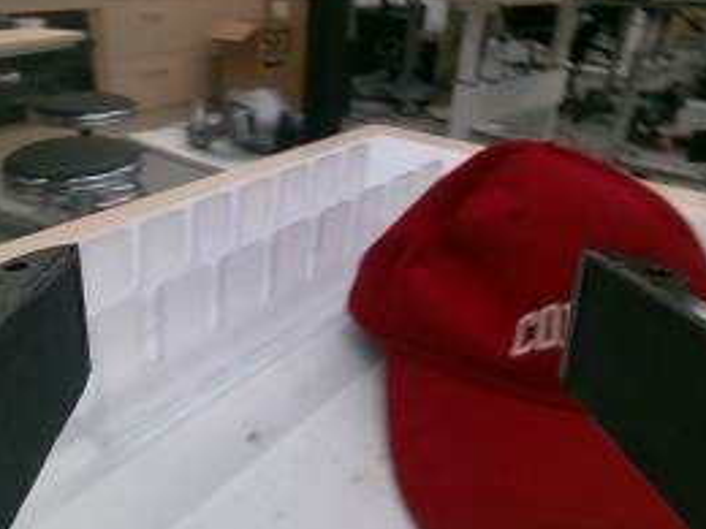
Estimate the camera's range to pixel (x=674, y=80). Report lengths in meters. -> 3.499 m
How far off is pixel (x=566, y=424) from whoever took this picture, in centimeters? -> 28.1 cm
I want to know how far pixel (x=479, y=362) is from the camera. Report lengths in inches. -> 10.9 in
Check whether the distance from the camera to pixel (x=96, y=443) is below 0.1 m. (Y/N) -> N
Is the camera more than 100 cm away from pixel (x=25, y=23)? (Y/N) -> Y
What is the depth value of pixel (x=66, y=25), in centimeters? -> 242.7 cm
